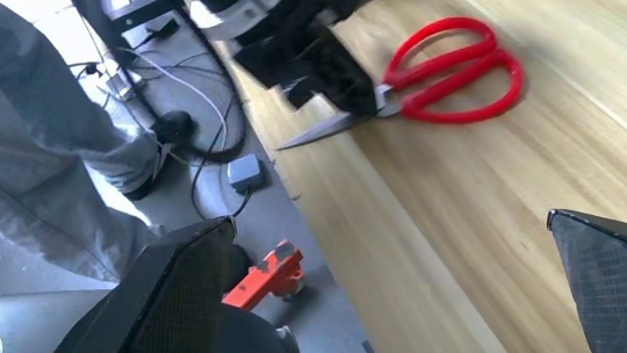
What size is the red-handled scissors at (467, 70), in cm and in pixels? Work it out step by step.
True span ≈ 9.1 cm
Edges: (386, 70), (523, 70)
Apparent span = 523 − 386 = 137 px
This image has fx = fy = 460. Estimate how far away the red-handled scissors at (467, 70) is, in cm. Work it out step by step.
Depth = focal length × true span ÷ apparent span = 460 × 9.1 ÷ 137 = 30.6 cm
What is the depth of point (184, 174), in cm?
113.6
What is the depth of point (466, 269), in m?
0.240
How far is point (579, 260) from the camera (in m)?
0.092
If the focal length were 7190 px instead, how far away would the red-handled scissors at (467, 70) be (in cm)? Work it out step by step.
Depth = focal length × true span ÷ apparent span = 7190 × 9.1 ÷ 137 = 477.6 cm
